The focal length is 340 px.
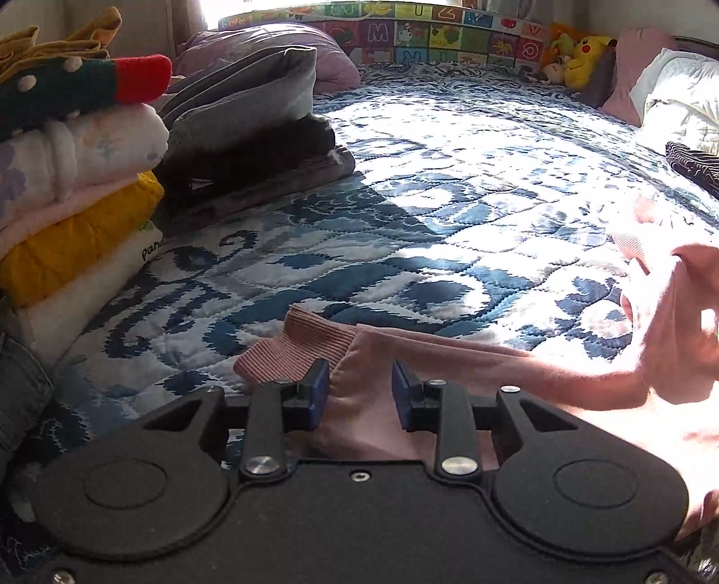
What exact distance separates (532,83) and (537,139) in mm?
1195

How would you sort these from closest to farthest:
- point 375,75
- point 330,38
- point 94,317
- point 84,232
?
point 84,232, point 94,317, point 330,38, point 375,75

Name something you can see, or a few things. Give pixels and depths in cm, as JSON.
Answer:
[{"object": "quilted blue-and-white bedspread", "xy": [449, 179], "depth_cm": 37.0}]

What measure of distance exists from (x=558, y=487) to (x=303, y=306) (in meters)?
0.19

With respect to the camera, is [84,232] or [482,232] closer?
[84,232]

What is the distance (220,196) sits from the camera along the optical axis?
0.32m

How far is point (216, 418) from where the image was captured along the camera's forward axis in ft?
0.26

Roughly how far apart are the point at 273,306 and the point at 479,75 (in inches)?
66.28

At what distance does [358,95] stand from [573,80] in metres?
1.26

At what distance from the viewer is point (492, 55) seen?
1.35 m

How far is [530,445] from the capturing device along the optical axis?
0.200ft

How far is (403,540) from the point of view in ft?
0.14

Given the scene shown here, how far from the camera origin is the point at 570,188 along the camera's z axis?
1.205ft

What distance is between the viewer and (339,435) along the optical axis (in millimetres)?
141

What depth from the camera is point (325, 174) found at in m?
0.37

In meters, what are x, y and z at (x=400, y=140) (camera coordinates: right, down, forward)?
(0.064, -0.244, 0.507)

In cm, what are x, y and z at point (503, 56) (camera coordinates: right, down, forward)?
(75.9, -124.9, 135.0)

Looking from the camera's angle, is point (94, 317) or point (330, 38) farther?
point (330, 38)
